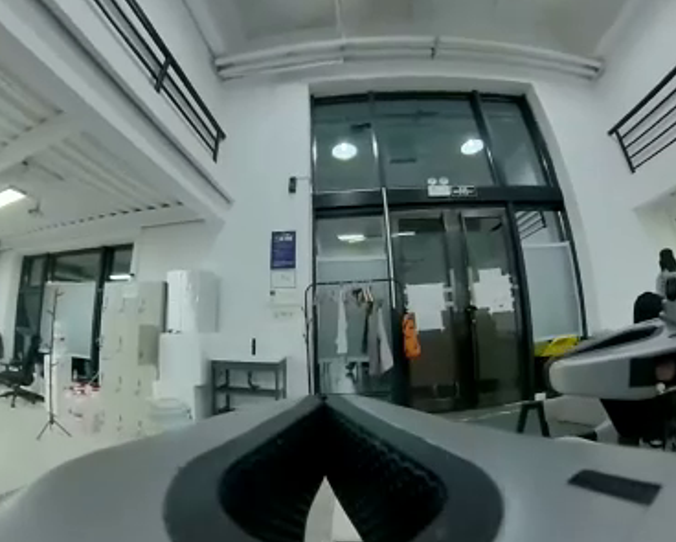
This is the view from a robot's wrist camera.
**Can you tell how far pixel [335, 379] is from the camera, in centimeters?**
Approx. 307.3 cm

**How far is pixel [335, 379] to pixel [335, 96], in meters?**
Approx. 4.052 m

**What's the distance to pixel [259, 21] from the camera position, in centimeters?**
Approx. 340.7 cm

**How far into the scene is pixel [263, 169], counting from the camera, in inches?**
Approx. 130.2 in

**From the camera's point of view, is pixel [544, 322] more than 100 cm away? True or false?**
True

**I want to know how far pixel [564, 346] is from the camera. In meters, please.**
Approx. 2.792 m

